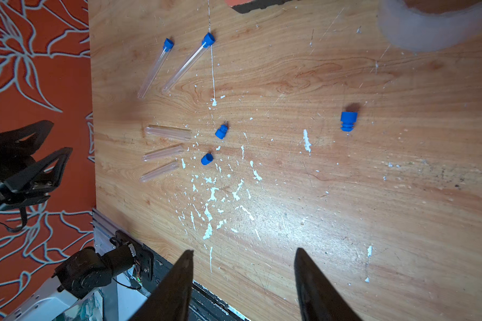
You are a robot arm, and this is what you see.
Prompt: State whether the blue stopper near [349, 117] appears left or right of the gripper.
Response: Right!

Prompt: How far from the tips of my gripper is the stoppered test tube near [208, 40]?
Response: Close to 13 in.

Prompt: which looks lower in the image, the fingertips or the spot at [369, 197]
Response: The fingertips are lower in the image.

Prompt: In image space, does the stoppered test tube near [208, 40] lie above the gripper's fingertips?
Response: Yes.

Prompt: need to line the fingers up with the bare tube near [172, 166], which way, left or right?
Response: It's left for the bare tube near [172, 166].

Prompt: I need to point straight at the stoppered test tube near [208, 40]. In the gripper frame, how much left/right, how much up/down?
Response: It's 3 in left and 5 in up.

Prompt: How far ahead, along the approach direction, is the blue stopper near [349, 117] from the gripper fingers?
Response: 5 in.

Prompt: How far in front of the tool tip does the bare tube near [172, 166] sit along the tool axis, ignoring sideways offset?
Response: 11 in from the fingertips.

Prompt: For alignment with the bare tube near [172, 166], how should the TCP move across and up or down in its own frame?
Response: It's 6 in left and 4 in down.

